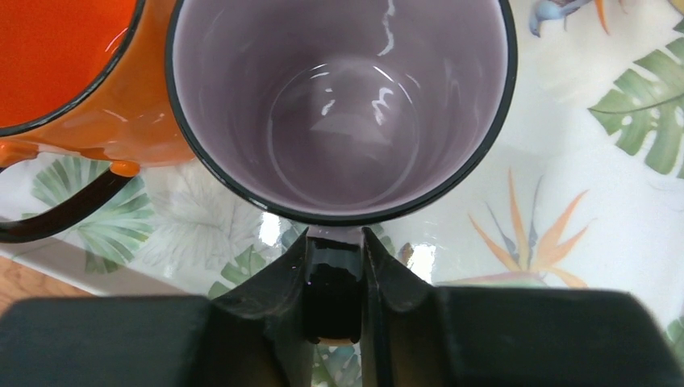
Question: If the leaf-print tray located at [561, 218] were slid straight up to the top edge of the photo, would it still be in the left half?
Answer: no

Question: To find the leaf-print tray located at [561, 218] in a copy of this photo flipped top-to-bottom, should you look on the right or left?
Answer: right

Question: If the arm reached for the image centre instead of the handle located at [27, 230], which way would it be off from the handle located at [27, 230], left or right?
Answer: right

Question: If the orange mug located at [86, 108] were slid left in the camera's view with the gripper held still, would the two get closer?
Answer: no

